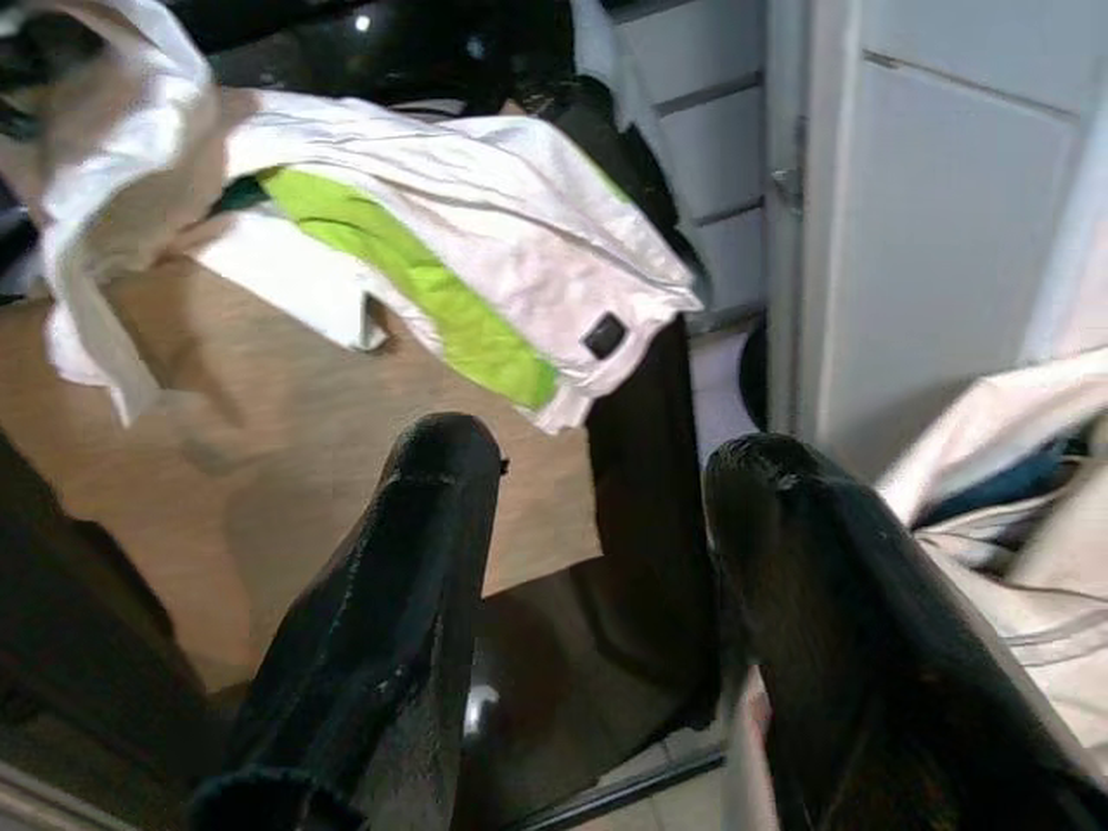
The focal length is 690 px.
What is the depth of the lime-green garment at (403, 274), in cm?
39.2
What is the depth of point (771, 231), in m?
0.43
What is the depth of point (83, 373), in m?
0.35
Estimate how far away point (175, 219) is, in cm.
34.3
